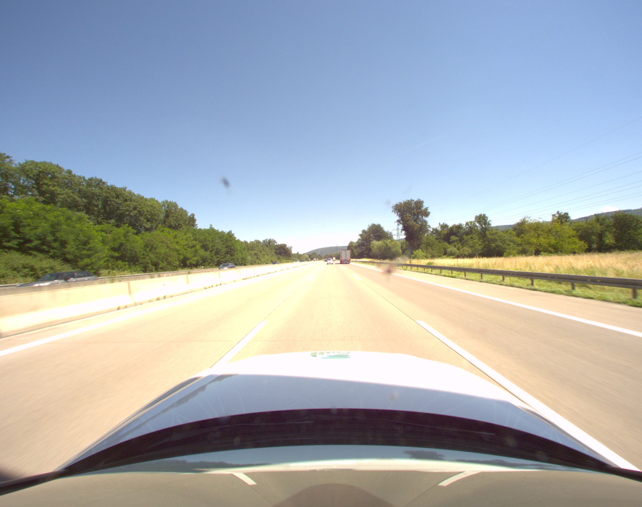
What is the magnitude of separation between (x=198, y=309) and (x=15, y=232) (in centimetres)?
3771

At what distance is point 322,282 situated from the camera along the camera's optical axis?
52.5 feet

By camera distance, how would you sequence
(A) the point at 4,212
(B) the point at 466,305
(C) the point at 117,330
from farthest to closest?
(A) the point at 4,212 → (B) the point at 466,305 → (C) the point at 117,330

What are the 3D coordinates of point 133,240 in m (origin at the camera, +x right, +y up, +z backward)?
(-29.25, 1.98, -40.15)

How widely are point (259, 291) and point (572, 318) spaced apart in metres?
10.7

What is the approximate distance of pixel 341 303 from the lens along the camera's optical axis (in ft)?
27.5

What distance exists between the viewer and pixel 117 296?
27.4 ft

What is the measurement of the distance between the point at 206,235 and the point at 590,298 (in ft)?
210

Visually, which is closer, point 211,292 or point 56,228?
point 211,292

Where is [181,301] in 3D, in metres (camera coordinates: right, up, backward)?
(-5.16, -1.78, -9.47)

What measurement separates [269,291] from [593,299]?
39.7 feet

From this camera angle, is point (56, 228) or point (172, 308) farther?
point (56, 228)

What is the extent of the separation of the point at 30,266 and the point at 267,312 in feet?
111

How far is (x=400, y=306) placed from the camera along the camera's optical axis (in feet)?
24.9

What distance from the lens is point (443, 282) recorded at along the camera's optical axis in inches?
576

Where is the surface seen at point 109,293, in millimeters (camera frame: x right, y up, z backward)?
(-6662, -1257, -8112)

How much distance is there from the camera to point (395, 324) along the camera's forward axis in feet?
18.6

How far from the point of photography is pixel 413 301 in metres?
8.61

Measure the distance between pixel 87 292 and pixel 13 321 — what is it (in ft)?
6.01

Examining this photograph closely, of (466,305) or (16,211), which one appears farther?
(16,211)

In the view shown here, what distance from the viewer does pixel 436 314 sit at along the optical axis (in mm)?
6496

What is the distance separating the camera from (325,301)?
882 cm

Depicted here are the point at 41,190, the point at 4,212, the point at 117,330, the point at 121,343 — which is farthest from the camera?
the point at 41,190
